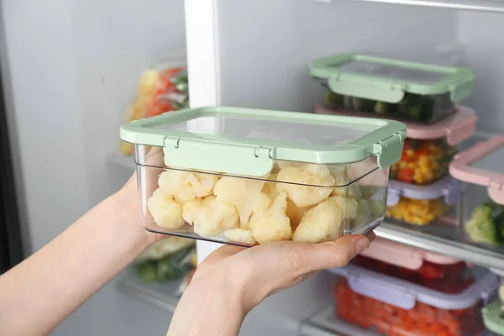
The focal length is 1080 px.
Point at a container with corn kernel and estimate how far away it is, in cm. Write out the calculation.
Location: (426, 145)
Endpoints: (315, 112), (471, 135)
Size in the image = sqrt((471 - 315)**2 + (135 - 112)**2) = 158 px
Real size ~ 15.7 cm
Depth = focal length * real size / size in the image = 1080 * 15.7 / 158 = 107.3 cm
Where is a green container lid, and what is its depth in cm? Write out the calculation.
Location: (264, 139)
Endpoints: (120, 134), (402, 142)
Size in the image = sqrt((402 - 120)**2 + (142 - 134)**2) = 282 px
Real size ~ 22.5 cm
Depth = focal length * real size / size in the image = 1080 * 22.5 / 282 = 86.2 cm
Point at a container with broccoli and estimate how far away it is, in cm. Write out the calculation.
Location: (392, 86)
Endpoints: (312, 74), (468, 94)
Size in the image = sqrt((468 - 312)**2 + (94 - 74)**2) = 157 px
Real size ~ 15.7 cm
Depth = focal length * real size / size in the image = 1080 * 15.7 / 157 = 108.0 cm
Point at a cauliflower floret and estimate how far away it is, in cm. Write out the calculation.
Location: (307, 181)
Endpoints: (278, 183), (333, 184)
Size in the image = sqrt((333 - 278)**2 + (184 - 183)**2) = 55 px
Real size ~ 4.3 cm
Depth = focal length * real size / size in the image = 1080 * 4.3 / 55 = 84.4 cm
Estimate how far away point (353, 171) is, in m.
0.85
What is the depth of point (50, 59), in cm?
125.8
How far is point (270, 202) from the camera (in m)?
0.85
